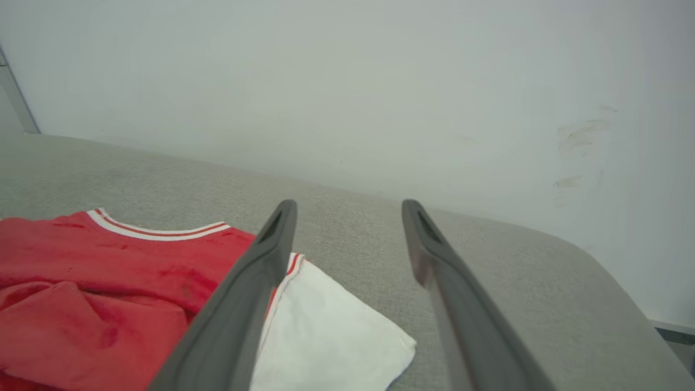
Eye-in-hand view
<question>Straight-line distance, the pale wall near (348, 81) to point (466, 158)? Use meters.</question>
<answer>about 0.274 meters</answer>
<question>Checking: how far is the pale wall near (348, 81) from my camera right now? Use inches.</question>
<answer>about 19.5 inches</answer>
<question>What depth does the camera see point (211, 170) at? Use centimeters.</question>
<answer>about 42.1 centimeters</answer>
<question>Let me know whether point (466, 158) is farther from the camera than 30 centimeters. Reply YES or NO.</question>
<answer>YES</answer>
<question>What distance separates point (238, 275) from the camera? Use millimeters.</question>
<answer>about 73 millimeters</answer>
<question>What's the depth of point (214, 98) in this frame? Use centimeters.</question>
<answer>about 56.4 centimeters</answer>
